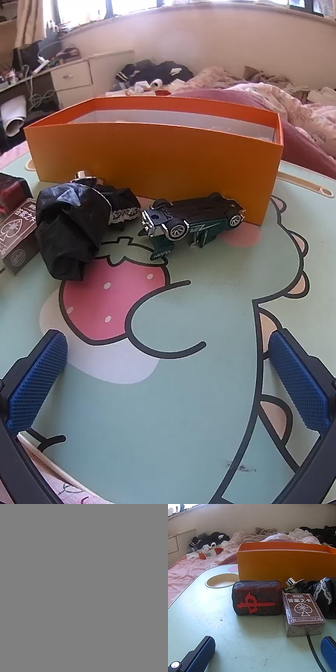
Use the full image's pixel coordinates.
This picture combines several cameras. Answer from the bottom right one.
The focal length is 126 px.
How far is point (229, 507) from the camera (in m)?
1.08
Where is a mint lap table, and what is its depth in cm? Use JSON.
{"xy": [231, 649], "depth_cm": 11.6}
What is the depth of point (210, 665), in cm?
9.9
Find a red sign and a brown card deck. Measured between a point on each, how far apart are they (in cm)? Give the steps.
Red sign: pixel (257, 598), depth ≈ 14.4 cm
Brown card deck: pixel (303, 615), depth ≈ 12.4 cm
Difference across the image ≈ 5.1 cm
Depth difference = 14.4 − 12.4 = 2.0 cm
Straight-line distance = √(difference across the image² + depth difference²) = √(5.1² + 2.0²) = 5.5 cm
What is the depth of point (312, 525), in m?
1.18
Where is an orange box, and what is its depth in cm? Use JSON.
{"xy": [294, 563], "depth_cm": 18.9}
